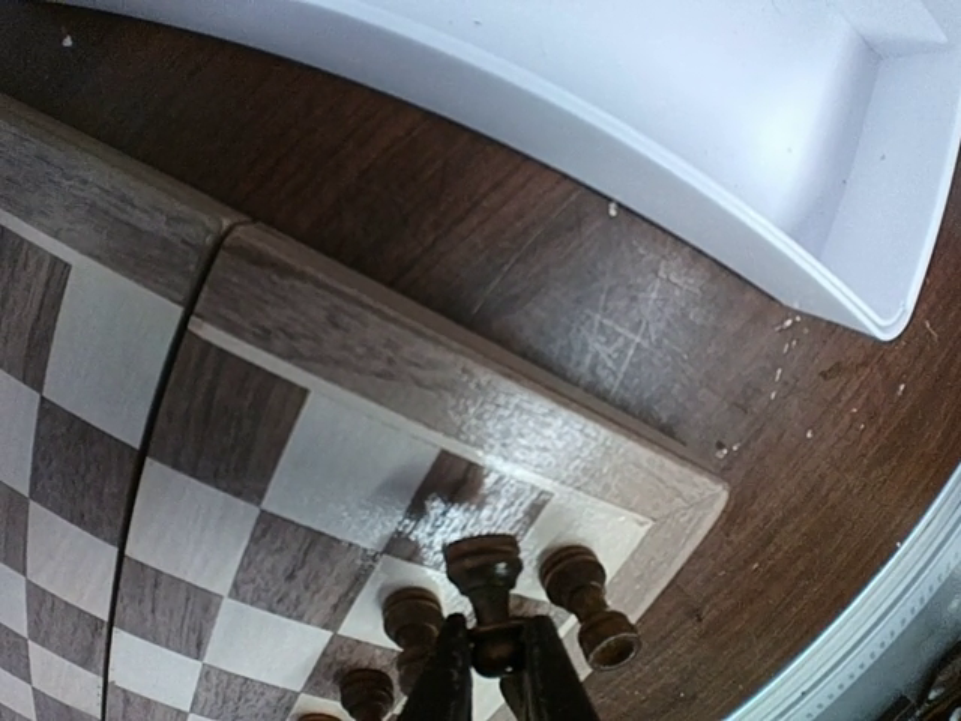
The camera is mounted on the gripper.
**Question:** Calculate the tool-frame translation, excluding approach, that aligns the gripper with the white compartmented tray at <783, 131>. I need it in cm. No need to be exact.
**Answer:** 8 cm right, 10 cm up.

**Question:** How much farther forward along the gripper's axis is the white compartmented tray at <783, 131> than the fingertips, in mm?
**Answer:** 79 mm.

